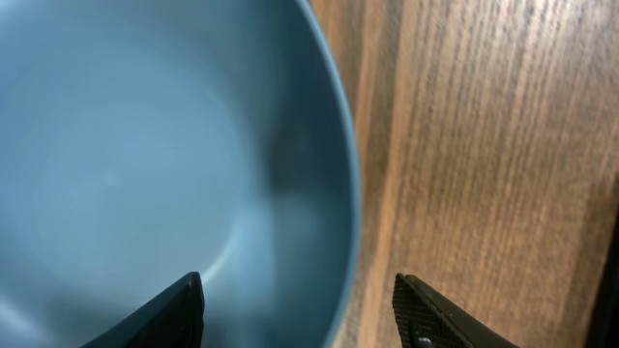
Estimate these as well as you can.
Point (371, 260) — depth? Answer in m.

Roughly 0.126 m.

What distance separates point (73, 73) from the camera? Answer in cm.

Depth: 13.2 cm.

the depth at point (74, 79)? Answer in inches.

Roughly 5.2 in.

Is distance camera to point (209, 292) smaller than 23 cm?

yes

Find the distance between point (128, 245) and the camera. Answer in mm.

141 mm or so.

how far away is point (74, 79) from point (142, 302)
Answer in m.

Best guess: 0.102 m.

